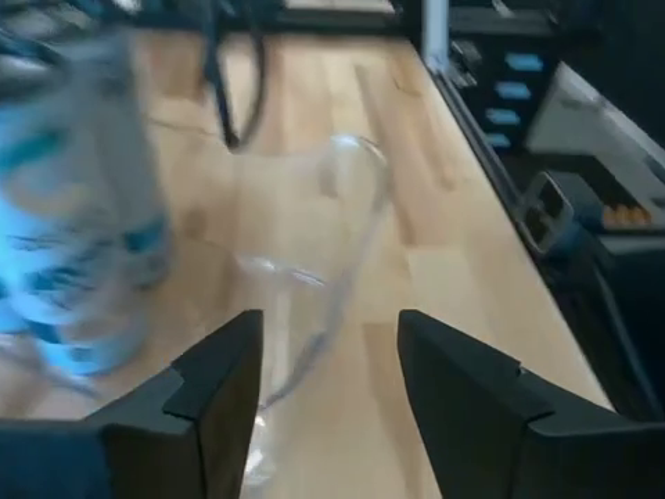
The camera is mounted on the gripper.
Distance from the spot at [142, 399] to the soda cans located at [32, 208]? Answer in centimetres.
13.3
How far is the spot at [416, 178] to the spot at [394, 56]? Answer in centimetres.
29.0
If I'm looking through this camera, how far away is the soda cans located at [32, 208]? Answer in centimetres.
15.7
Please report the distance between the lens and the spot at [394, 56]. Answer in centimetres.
62.0
